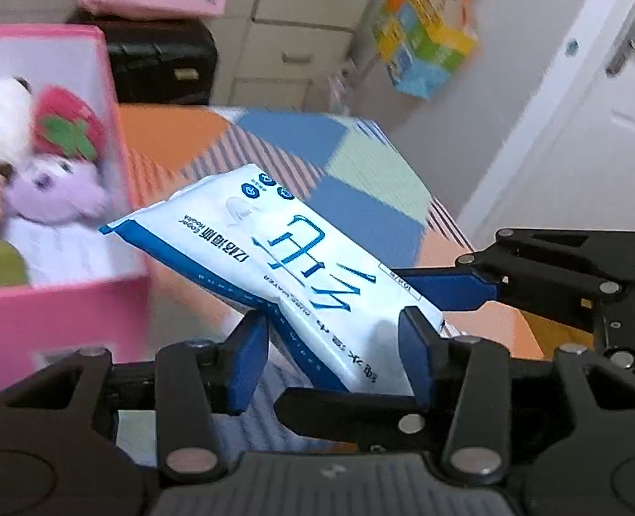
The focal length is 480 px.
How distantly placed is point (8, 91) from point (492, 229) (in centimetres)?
107.7

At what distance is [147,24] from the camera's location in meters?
0.890

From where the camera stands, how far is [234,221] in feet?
0.536

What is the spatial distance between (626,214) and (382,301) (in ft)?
4.960

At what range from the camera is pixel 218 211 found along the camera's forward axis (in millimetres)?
164

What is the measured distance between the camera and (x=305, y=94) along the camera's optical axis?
142.4cm

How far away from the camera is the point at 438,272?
196 millimetres

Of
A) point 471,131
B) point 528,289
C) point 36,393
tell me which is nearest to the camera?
point 36,393

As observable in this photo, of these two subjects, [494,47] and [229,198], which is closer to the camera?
[229,198]

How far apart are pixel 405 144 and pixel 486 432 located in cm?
119.5

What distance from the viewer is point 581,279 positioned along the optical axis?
0.164m

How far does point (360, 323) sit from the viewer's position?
0.506 feet

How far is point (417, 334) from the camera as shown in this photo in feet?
0.413

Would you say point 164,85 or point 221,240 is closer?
point 221,240

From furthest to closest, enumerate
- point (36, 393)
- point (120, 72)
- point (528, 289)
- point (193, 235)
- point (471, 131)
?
1. point (471, 131)
2. point (120, 72)
3. point (528, 289)
4. point (193, 235)
5. point (36, 393)

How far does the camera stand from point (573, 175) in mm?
1073

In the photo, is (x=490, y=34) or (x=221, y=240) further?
(x=490, y=34)

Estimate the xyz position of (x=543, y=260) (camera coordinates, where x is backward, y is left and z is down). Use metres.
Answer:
(-0.191, -0.096, 0.003)

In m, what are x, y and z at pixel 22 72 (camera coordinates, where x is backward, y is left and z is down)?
(-0.352, 0.268, -0.158)

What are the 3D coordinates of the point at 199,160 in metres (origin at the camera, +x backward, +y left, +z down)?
(-0.460, 0.117, -0.095)

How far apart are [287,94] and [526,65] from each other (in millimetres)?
762

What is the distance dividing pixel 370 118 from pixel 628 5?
0.780m

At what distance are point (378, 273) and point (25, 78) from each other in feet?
1.242
